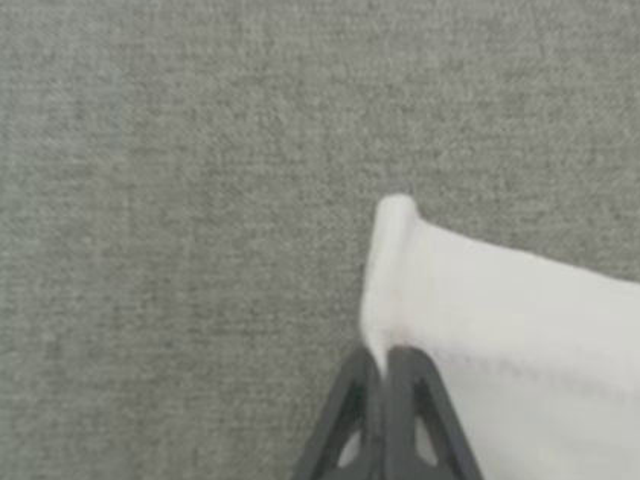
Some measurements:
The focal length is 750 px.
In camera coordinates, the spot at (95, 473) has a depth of 0.090 meters.
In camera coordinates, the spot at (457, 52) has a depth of 0.110 meters.
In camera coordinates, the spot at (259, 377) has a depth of 0.092 meters.
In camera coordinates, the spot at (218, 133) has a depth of 0.107 meters.
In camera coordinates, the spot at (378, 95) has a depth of 0.108 meters.
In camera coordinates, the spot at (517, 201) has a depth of 0.099 meters.
